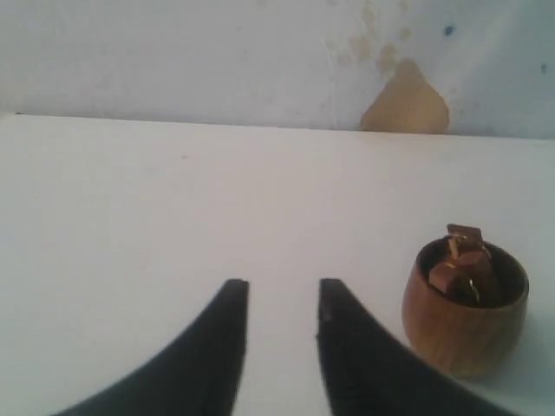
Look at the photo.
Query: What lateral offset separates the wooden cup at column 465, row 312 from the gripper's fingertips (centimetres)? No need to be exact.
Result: right by 11 centimetres
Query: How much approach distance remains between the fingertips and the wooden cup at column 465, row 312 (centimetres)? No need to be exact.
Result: 10 centimetres
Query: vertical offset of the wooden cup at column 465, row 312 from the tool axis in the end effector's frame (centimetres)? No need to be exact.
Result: down by 8 centimetres
